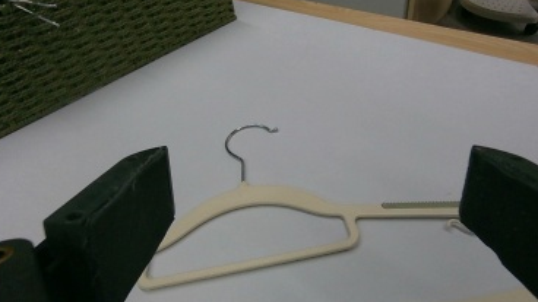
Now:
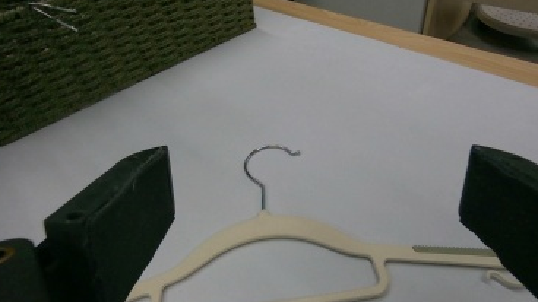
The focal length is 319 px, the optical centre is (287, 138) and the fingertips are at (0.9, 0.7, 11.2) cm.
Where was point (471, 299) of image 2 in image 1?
[433, 245]
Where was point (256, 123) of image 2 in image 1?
[237, 105]
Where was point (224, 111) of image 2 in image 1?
[207, 97]
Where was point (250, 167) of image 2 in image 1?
[231, 144]
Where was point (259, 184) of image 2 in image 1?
[239, 159]
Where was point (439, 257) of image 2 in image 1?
[405, 211]
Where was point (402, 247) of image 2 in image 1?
[372, 205]
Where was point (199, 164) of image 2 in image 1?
[184, 145]
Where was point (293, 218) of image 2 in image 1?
[271, 187]
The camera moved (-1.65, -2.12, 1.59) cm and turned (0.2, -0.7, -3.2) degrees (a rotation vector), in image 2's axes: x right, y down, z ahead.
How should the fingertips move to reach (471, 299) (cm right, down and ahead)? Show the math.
Match in image 1: (433, 245)
Lens distortion: small
With the camera's turn undone = (433, 245) rotated by (-0.2, 0.7, 3.2) degrees = (432, 255)
Shift in y = 255 - 299 = -44 px
Pixels from centre = 255 - 138 = 117 px
Depth = (focal length * move down - pixels from centre * move ahead) / shift = (319 * (-2.12) - 117 * 1.59) / (-44) = (-676.28 - 186.03) / (-44) = -862.31 / (-44) = 19.6 cm
Right of the camera ~ 11.4 cm
Down from the camera ~ 10.1 cm
Offset = (right, down, depth) - fingertips = (11.4, 10.1, 19.6) - (0.9, 0.7, 11.2) = (10.5, 9.4, 8.4) cm
Is that point where the fingertips would close? no
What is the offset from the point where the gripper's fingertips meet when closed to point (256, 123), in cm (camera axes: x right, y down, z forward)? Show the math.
Match in image 1: (237, 105)
Lens distortion: small
With the camera's turn undone = (237, 105) rotated by (-0.2, 0.7, 3.2) degrees = (243, 104)
Shift in y = 104 - 123 = -19 px
Pixels from centre = 104 - 138 = -34 px
Depth = (focal length * move down - pixels from centre * move ahead) / shift = (319 * (-2.12) - (-34) * 1.59) / (-19) = (-676.28 - (-54.06)) / (-19) = -622.22 / (-19) = 32.7 cm
Right of the camera = (x - centre x) * depth / focal length = (256 - 287) * 32.7 / 319 = -3.2 cm
Down from the camera = (y - centre y) * depth / focal length = (123 - 138) * 32.7 / 319 = -1.5 cm
Offset = (right, down, depth) - fingertips = (-3.2, -1.5, 32.7) - (0.9, 0.7, 11.2) = (-4.1, -2.2, 21.5) cm
Is that point where the fingertips would close? no
